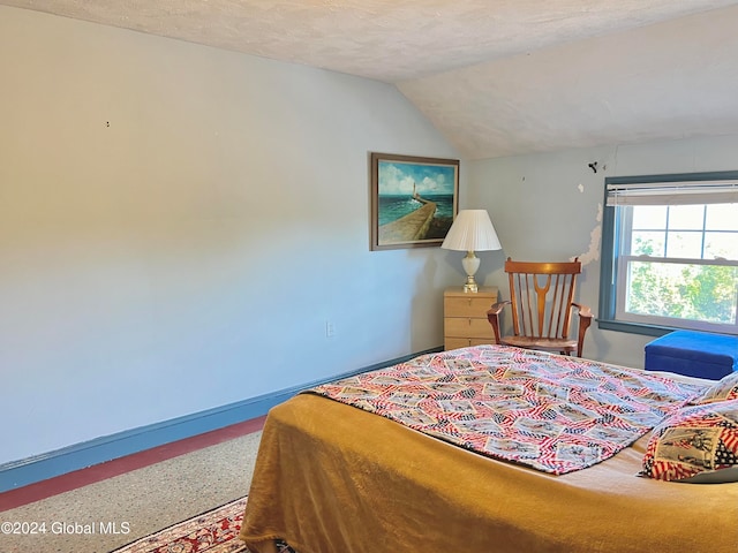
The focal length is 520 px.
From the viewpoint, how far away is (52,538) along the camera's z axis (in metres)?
2.16

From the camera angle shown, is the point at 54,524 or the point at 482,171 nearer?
the point at 54,524

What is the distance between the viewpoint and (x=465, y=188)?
187 inches

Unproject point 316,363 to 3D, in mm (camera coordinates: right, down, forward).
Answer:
(-378, 627, 3758)

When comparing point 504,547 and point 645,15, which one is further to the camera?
point 645,15

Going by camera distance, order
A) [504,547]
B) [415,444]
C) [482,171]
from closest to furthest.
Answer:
[504,547] < [415,444] < [482,171]

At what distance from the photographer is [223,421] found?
10.8ft

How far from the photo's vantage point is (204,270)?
3.15 m

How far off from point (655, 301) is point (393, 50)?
253 cm

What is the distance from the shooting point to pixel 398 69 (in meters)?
3.58

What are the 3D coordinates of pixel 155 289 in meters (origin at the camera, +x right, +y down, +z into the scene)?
(-1.21, 0.08, 2.96)

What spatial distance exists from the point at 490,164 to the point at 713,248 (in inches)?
72.1

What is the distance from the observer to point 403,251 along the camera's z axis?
4266mm

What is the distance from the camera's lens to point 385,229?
410 centimetres

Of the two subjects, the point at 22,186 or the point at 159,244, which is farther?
the point at 159,244

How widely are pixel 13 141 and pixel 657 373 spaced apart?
311 cm

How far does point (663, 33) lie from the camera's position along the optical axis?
2764 mm

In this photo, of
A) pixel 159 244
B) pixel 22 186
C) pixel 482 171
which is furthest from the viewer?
pixel 482 171

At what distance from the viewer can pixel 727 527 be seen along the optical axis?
1048 millimetres

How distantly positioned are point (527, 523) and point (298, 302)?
259 centimetres

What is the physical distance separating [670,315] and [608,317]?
411 mm

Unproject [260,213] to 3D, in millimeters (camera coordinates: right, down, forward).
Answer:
(-703, -406, 3369)

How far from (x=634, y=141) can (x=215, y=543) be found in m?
3.57
